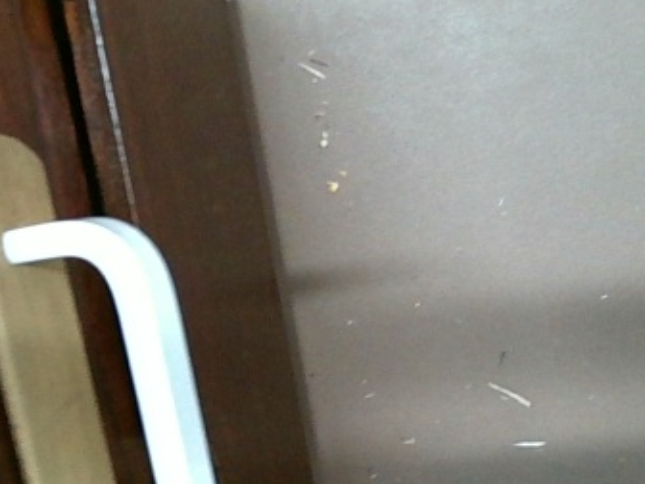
If I'm looking through this camera, how far away is point 557,350? Give it in millimeters. A rough figure will do. 280 millimeters
Can you tell how far point 308,223 is from the camera? Give it in millimeters. A rough figure will do. 298 millimeters
From the camera's point of view, is point 477,423 or point 58,323 farther away? Point 477,423
what depth is point 304,73 at
Give it in millimeters. A rough figure will do. 292 millimeters
Find the distance between point 578,264 and the camera. Give it in millimeters. A rough figure will do. 275 millimeters
What is the distance between the camera and point 298,179? Give it in millimeters. A rough figure will do. 298 millimeters
